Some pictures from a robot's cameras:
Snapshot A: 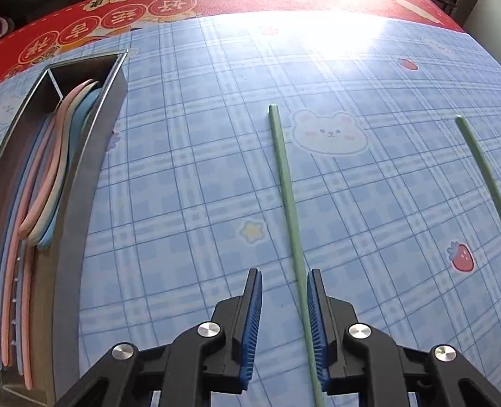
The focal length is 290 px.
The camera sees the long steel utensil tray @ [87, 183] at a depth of 173 mm.
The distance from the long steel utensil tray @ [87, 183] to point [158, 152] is 59 mm.
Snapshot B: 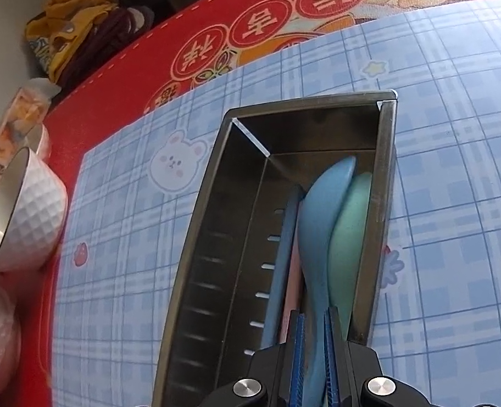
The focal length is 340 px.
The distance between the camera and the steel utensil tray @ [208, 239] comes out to 171 mm.
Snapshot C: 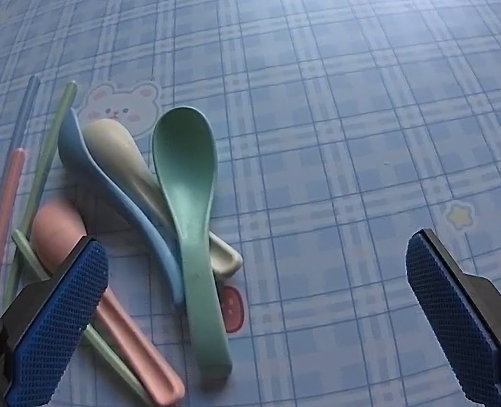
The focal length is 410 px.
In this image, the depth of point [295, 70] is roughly 256 mm.
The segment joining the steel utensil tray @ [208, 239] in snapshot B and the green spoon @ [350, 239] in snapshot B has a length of 73 mm.
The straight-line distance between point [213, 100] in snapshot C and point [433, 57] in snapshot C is 153 mm.
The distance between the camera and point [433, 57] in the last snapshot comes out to 245 mm.
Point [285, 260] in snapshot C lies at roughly 208 mm from the camera.
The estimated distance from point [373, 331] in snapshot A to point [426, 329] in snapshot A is 123 mm.
